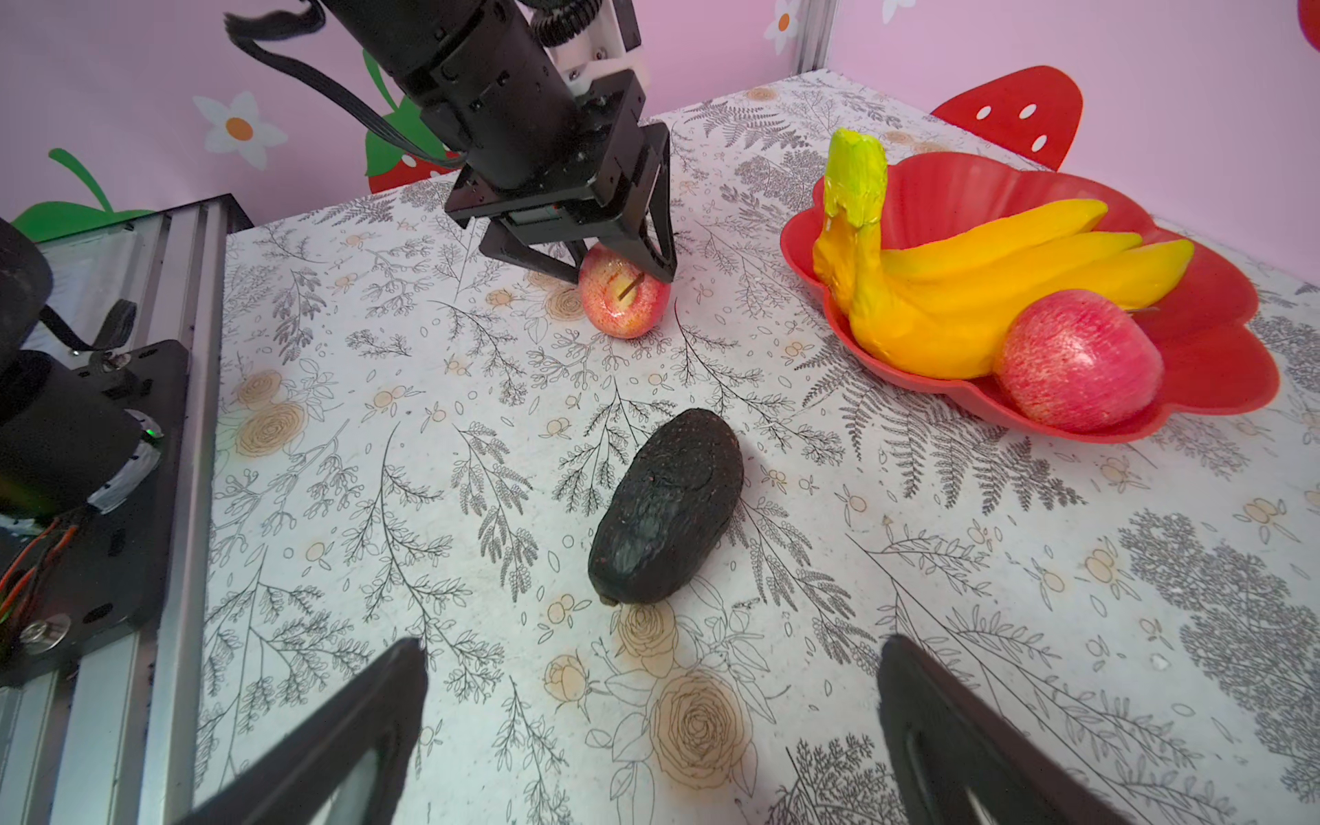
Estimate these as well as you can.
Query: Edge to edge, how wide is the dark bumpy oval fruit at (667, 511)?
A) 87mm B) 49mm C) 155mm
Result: B
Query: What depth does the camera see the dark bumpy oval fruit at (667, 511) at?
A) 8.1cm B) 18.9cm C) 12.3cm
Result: B
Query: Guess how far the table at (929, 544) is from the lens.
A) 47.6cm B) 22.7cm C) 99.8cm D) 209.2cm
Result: B
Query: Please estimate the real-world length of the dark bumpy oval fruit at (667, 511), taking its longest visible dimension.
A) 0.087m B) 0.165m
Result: A
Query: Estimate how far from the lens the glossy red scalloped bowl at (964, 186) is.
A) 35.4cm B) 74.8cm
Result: A
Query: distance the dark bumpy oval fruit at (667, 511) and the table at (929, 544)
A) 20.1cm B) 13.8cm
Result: B
